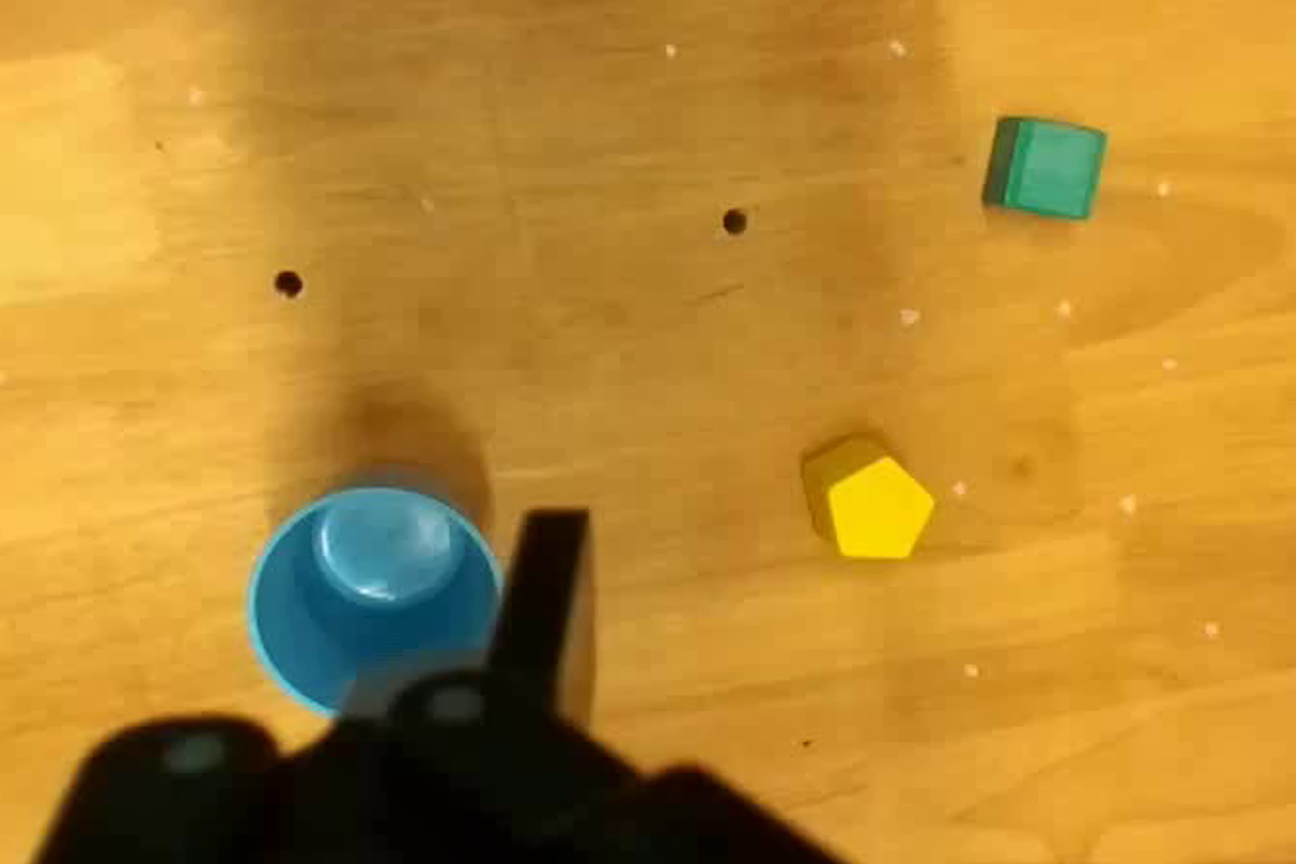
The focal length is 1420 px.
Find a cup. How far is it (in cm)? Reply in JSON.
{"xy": [341, 611], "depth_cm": 53.0}
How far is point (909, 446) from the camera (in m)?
0.545
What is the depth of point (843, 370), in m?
0.534
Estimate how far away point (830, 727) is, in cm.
55.4
